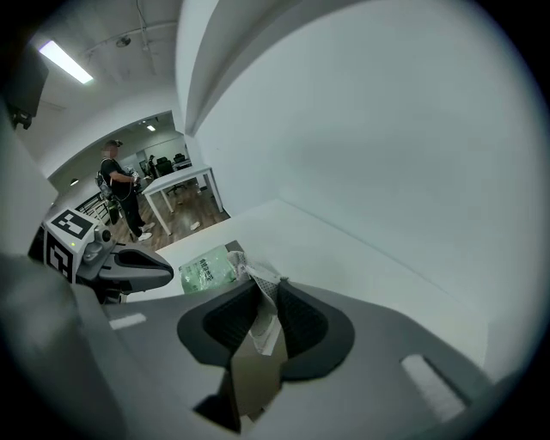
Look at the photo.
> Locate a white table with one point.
[361, 258]
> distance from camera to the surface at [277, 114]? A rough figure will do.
0.36 m
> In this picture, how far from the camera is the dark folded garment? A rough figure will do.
No dark folded garment in view
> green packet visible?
Yes
